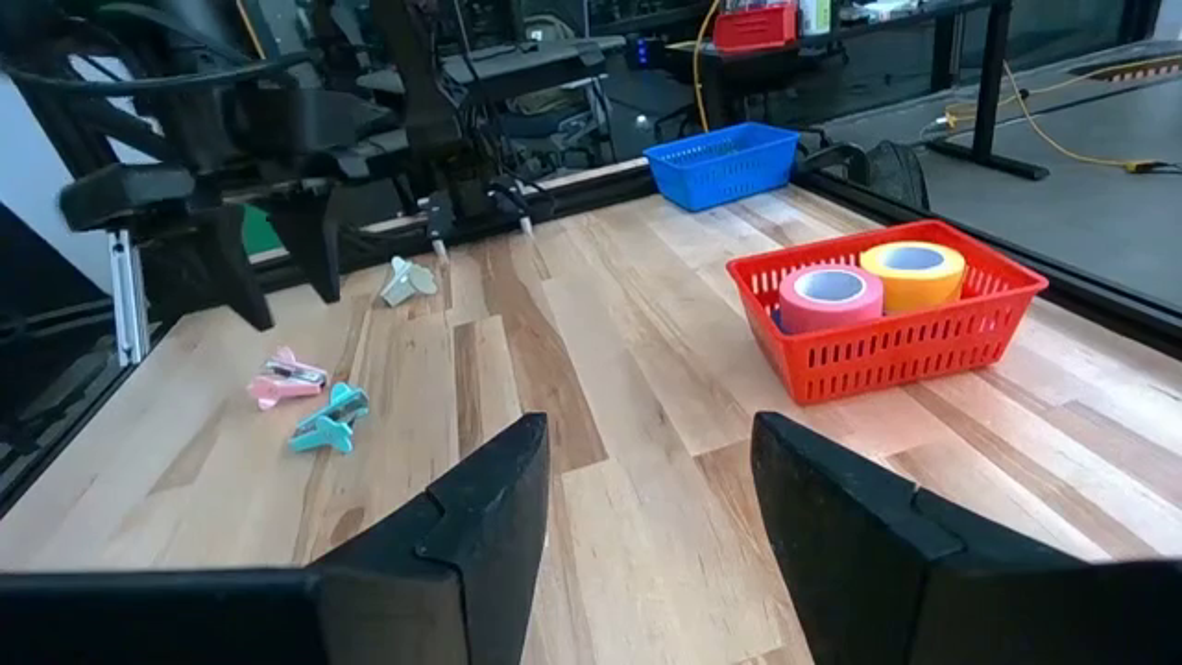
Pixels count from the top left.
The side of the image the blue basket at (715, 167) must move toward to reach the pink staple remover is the left.
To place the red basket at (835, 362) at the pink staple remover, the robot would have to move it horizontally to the left in the image.
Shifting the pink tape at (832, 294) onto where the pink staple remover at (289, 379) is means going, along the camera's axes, 391 mm to the left, 61 mm down and 105 mm forward.
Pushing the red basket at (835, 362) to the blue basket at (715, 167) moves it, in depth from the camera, farther
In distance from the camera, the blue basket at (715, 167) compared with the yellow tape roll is farther.
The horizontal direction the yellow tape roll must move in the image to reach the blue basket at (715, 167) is left.
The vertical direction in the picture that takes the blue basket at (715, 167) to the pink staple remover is down.
